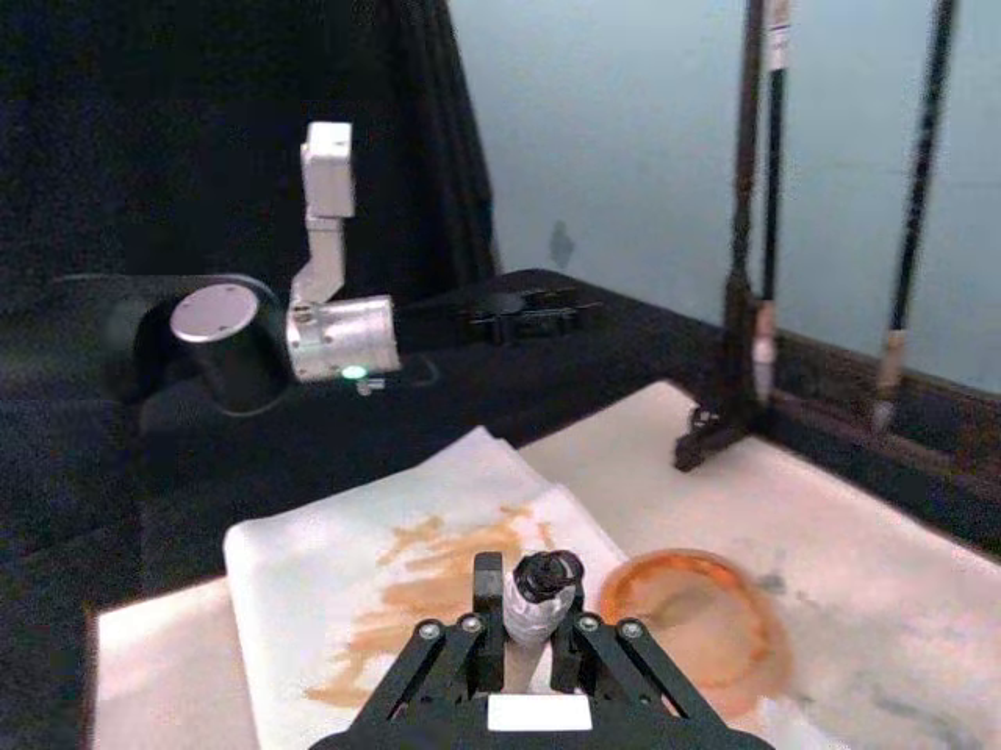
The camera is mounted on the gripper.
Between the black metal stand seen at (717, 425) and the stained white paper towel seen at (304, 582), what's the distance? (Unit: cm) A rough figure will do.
32
